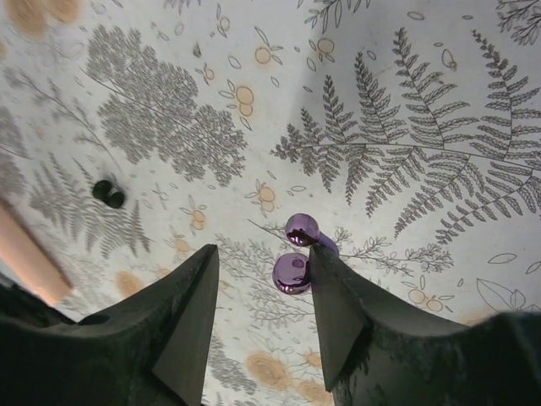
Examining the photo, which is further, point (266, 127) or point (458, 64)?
point (266, 127)

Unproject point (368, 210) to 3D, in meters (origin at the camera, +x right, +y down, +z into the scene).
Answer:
(0.053, 0.004, 0.200)

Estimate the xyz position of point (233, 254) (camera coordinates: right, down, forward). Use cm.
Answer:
(-2.6, 3.6, 26.0)

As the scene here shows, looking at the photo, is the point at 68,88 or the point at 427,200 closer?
the point at 427,200

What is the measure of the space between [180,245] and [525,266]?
0.22m

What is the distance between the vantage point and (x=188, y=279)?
0.334ft

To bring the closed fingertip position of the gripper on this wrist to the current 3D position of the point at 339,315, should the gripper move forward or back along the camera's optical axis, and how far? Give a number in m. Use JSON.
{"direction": "back", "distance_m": 0.056}

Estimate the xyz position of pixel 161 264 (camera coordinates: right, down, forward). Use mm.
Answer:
(-92, 51, 304)

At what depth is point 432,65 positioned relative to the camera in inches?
6.22

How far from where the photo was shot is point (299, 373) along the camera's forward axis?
0.28 meters

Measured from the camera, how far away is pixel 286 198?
8.68 inches

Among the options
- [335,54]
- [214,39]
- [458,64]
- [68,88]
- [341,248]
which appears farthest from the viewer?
[68,88]

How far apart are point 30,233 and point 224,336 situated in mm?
244

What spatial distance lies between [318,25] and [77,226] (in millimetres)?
280

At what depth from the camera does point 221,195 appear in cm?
24.2

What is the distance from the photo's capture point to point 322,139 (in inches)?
7.65

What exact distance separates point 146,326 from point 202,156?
177mm

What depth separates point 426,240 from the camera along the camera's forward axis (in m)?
0.19

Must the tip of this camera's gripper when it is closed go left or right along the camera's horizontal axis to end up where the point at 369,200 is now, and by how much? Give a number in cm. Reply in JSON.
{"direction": "right", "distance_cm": 5.6}

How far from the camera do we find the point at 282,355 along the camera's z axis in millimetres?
284

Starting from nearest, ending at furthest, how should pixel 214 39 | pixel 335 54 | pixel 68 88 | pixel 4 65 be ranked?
pixel 335 54 → pixel 214 39 → pixel 68 88 → pixel 4 65

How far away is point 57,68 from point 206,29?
0.441 ft

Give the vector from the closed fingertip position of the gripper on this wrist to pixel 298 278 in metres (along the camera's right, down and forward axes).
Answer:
(0.014, 0.011, 0.000)

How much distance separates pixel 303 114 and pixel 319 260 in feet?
0.31

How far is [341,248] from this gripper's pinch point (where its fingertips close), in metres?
0.08

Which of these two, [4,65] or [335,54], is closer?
[335,54]

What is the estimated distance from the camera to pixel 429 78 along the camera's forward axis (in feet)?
0.53
